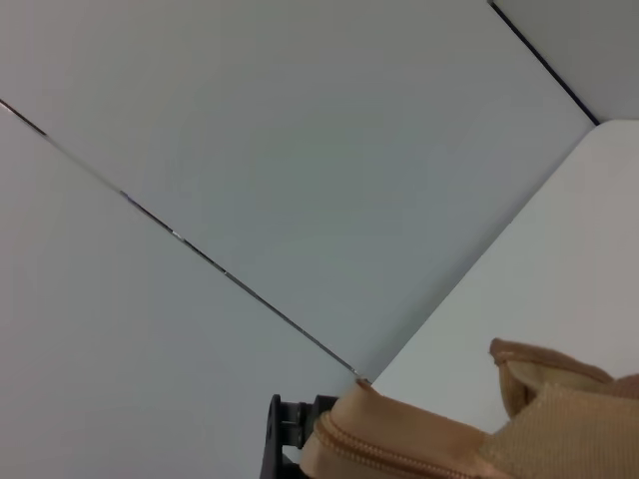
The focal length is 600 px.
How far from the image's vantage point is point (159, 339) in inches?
25.35

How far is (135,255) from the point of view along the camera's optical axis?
24.12 inches

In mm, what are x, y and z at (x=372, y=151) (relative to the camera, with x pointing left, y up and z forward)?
(-49, 96, 640)

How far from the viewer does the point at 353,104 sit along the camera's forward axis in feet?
2.036

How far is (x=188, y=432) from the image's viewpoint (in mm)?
683

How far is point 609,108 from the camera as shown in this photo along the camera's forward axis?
2.118 ft

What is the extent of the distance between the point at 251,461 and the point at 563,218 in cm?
44.3

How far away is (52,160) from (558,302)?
48.0 cm

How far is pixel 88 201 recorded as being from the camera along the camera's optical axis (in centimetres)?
58.7

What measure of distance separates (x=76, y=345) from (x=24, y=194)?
16.3 centimetres

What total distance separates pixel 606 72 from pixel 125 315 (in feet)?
1.781

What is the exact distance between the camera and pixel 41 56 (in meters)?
0.541

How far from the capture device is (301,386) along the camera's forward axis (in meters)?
0.700

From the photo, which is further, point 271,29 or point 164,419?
point 164,419

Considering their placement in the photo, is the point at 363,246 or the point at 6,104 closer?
the point at 6,104

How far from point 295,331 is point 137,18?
1.167ft

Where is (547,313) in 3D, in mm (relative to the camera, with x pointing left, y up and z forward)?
(-197, -65, 542)

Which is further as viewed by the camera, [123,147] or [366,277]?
[366,277]

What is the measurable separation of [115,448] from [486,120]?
540 millimetres

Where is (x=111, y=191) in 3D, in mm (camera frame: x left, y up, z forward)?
(208, 49, 589)

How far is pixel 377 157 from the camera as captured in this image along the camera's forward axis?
0.643m
